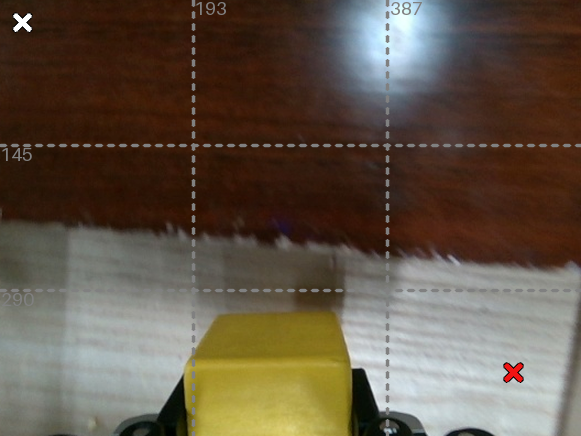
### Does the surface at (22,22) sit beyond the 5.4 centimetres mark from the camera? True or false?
true

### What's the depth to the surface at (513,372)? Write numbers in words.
nineteen centimetres

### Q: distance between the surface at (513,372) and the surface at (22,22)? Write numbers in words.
twenty-two centimetres

